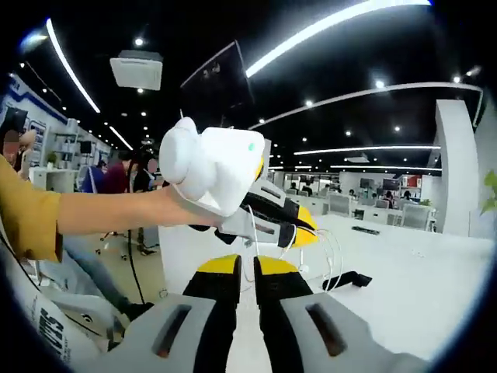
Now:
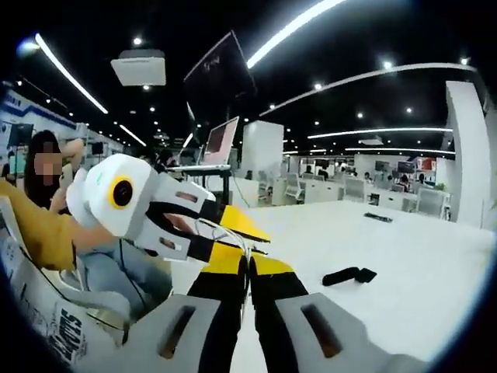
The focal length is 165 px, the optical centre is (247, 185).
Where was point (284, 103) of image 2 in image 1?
[274, 118]
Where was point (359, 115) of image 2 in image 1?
[348, 133]
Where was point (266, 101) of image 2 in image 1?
[256, 115]
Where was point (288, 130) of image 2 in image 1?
[275, 145]
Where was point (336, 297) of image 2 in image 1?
[338, 298]
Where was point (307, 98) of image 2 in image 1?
[298, 114]
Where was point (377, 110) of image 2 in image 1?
[365, 129]
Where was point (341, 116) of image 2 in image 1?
[329, 133]
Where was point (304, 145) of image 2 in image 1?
[290, 161]
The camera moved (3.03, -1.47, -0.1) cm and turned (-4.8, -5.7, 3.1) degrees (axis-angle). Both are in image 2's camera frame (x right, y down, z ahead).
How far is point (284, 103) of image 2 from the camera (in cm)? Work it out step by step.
In image 1: (274, 118)
Lens distortion: too large to triangulate
Estimated depth ~ 373.2 cm
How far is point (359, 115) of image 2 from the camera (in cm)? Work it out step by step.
In image 1: (348, 133)
Lens distortion: too large to triangulate
Estimated depth ~ 341.7 cm
